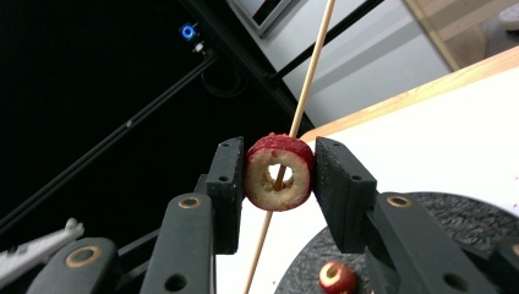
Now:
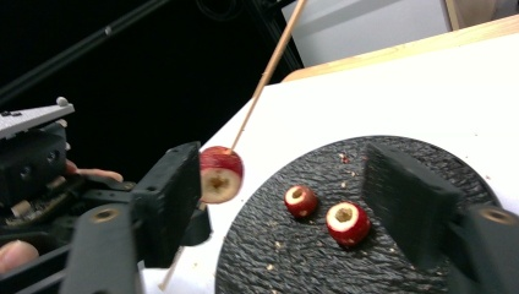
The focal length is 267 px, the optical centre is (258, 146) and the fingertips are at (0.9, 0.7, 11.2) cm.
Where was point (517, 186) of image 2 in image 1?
out of view
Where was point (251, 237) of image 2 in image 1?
out of view
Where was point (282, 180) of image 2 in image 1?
[312, 256]
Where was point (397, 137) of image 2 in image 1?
[428, 193]
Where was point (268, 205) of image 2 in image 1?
[302, 287]
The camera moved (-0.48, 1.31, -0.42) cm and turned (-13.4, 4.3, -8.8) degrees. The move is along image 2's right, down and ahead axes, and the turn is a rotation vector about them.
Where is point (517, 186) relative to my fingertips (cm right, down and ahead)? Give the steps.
Same point in image 1: out of view, so can't triangulate
Estimated depth ≈ 17.1 cm
Right of the camera = (x − centre x) × depth ÷ focal length = (517 − 258) × 17.1 ÷ 267 = 16.6 cm
Down from the camera = (y − centre y) × depth ÷ focal length = (186 − 146) × 17.1 ÷ 267 = 2.6 cm
From the fingertips = (right, down, depth) − fingertips = (16.6, 2.6, 17.1) − (0.9, 0.7, 11.2) = (15.7, 1.9, 5.9) cm
Between the fingers? no
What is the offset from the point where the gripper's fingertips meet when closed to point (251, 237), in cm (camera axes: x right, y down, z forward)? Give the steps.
Same point in image 1: out of view, so can't triangulate
Estimated depth ≈ 25.1 cm
Right of the camera = (x − centre x) × depth ÷ focal length = (251 − 258) × 25.1 ÷ 267 = -0.7 cm
Down from the camera = (y − centre y) × depth ÷ focal length = (237 − 146) × 25.1 ÷ 267 = 8.6 cm
From the fingertips = (right, down, depth) − fingertips = (-0.7, 8.6, 25.1) − (0.9, 0.7, 11.2) = (-1.6, 7.9, 13.9) cm
Between the fingers? no
